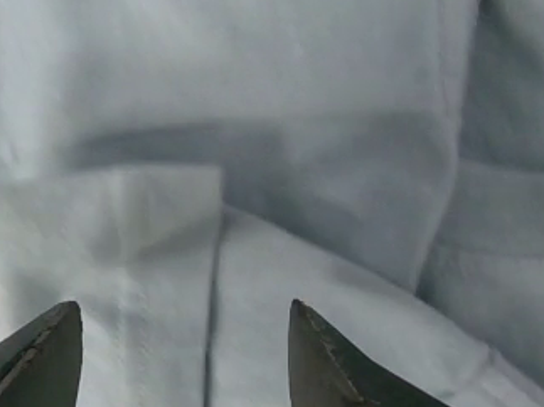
- Which is the closer of the two, the spot at x=430, y=73 or the spot at x=216, y=369?
- I'd say the spot at x=430, y=73.
- 7 cm — is the spot at x=127, y=100 closer than that to the camera? Reply YES or NO.
- NO
- which is nearer, the spot at x=261, y=384 or the spot at x=101, y=221
- I'd say the spot at x=101, y=221.
- Find the depth of the spot at x=192, y=295. Roughly is fine.
- Estimated at 19 cm.
- If I'm looking through this camera, how far away is the spot at x=460, y=303? Roughly is fine.
- Approximately 18 cm.
- what's the real distance the spot at x=127, y=100 to the spot at x=430, y=73
Roughly is fine.
- 8 cm
